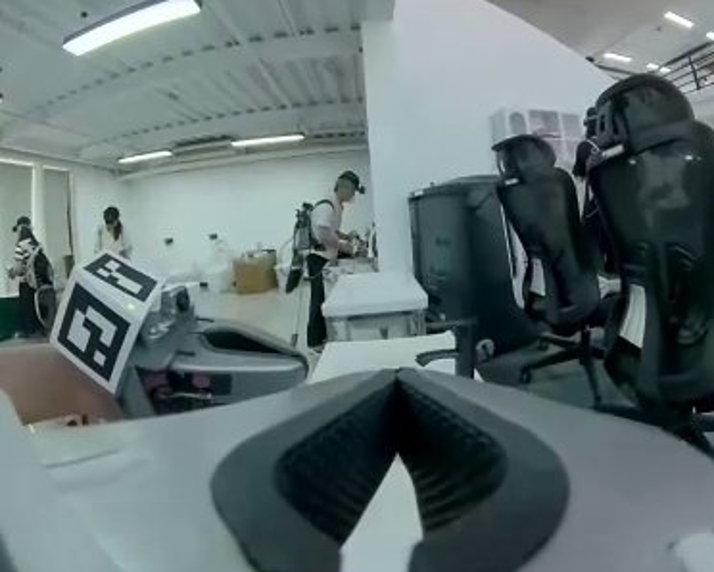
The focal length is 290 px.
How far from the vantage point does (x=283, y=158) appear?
463.4 cm

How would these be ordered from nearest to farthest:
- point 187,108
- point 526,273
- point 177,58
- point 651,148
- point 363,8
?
point 651,148, point 526,273, point 363,8, point 177,58, point 187,108

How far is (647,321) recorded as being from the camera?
0.502m

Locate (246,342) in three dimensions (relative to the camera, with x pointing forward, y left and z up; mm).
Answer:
(270, 102, -54)

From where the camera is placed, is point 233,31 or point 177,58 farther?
point 177,58

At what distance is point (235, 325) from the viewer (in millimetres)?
275

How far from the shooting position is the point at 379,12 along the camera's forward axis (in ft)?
4.777

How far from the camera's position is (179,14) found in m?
1.181

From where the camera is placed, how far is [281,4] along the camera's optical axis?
1565 millimetres

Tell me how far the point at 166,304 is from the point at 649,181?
2.866 feet

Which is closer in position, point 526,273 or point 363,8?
point 526,273

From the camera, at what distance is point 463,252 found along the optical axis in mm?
1468

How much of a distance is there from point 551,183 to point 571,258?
1.033 feet

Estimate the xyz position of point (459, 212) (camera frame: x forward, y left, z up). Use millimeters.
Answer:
(1417, -538, 379)

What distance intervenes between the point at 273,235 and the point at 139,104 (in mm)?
2842

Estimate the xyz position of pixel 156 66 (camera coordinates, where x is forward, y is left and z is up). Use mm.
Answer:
(2140, 2131, 2061)

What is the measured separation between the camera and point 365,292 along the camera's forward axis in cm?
147.4

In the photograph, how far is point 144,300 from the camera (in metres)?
0.199

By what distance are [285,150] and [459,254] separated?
4209 millimetres

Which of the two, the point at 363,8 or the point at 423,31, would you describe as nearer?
the point at 363,8

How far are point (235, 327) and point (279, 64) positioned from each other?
3238mm

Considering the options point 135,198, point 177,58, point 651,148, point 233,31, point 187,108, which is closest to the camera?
point 651,148

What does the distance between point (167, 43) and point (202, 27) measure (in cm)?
41.2
